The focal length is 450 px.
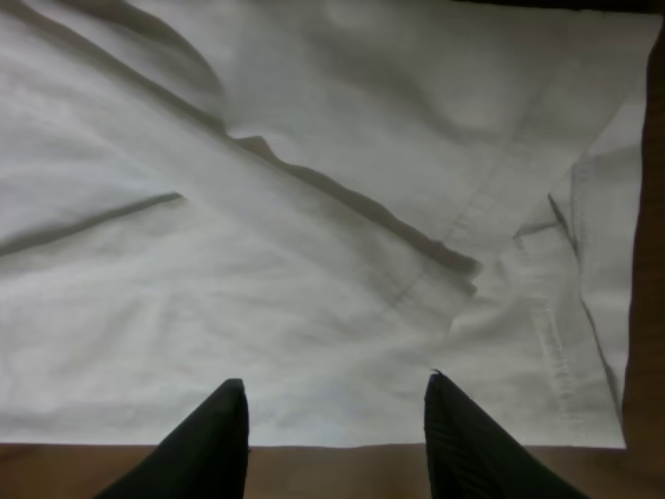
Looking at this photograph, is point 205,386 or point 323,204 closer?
point 323,204

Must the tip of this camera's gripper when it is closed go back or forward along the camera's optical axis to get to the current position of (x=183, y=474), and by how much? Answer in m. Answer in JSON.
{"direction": "back", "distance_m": 0.036}

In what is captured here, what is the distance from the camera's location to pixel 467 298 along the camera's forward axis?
0.164 metres

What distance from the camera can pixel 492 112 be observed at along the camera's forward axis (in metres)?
0.144

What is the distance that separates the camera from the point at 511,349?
17.9 centimetres

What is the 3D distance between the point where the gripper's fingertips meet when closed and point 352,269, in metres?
0.087

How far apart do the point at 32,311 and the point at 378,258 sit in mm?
181

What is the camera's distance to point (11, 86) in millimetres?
175

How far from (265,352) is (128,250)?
7.7 cm

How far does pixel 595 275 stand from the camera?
0.524ft

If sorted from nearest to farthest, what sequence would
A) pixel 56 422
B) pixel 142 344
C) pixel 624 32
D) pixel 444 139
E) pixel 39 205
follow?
pixel 624 32, pixel 444 139, pixel 39 205, pixel 142 344, pixel 56 422

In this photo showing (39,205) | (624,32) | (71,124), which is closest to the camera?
(624,32)

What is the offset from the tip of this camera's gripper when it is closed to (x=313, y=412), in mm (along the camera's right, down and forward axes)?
(-9, 45, 125)

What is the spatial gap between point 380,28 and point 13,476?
361 mm

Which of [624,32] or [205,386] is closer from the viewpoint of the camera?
[624,32]

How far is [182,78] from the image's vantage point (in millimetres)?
160

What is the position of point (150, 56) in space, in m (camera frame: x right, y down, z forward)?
(-0.065, -0.069, 0.159)

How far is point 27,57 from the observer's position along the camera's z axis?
16.8 centimetres

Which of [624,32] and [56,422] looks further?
[56,422]

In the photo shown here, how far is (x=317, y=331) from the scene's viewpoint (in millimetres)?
197

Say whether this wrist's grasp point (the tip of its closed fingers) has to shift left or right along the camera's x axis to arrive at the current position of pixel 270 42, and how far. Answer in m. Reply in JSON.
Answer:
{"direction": "left", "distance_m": 0.020}

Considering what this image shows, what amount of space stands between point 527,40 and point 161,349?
0.202 metres

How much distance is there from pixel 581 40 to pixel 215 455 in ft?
0.469

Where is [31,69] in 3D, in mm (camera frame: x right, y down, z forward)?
(-115, -69, 170)

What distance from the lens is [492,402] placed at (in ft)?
0.634

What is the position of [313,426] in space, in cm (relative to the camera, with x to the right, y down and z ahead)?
(-0.9, 8.8, 22.4)

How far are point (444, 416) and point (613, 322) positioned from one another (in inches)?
4.76
